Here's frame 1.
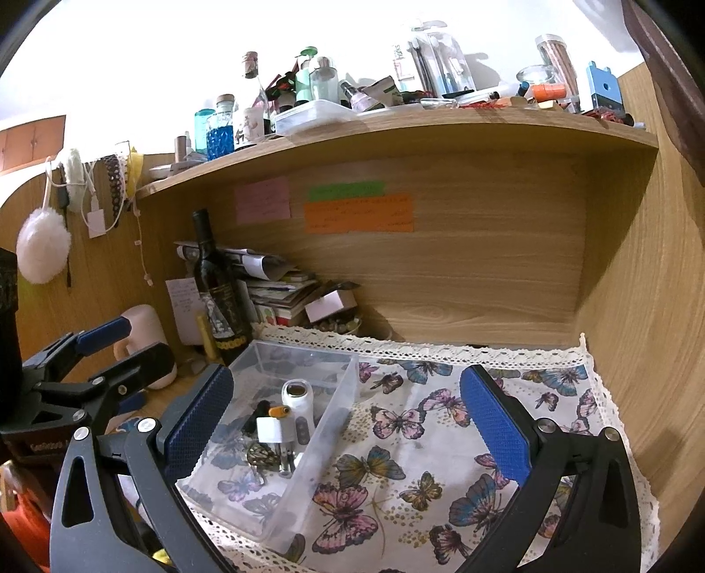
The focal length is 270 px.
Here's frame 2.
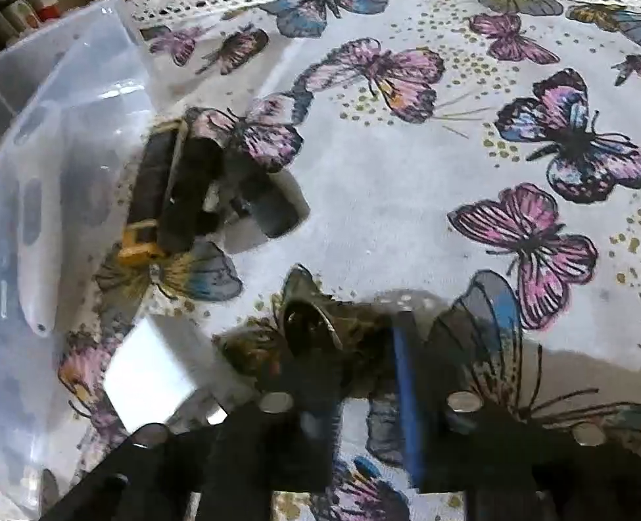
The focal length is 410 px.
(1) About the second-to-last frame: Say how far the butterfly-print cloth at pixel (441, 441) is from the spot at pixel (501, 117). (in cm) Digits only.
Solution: 34.4
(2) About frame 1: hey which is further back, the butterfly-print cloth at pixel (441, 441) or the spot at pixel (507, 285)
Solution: spot at pixel (507, 285)
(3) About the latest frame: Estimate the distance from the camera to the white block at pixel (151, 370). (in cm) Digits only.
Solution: 10.3
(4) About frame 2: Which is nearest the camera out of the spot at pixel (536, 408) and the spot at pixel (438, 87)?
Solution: spot at pixel (536, 408)
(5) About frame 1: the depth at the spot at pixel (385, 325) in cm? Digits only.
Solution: 53.3
